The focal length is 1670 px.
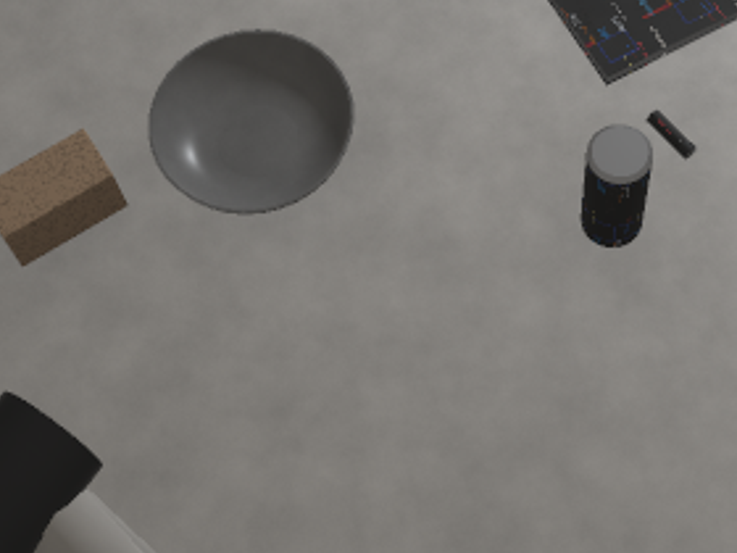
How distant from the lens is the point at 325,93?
149.9 centimetres

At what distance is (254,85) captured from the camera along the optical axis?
1.522m

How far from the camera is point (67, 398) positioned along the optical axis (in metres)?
1.426

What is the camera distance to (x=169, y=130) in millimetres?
1493

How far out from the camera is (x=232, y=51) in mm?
1512

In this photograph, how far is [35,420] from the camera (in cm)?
95.7

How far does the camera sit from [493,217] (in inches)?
57.52

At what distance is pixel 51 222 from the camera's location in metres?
1.442

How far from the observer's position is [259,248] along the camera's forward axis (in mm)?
1467
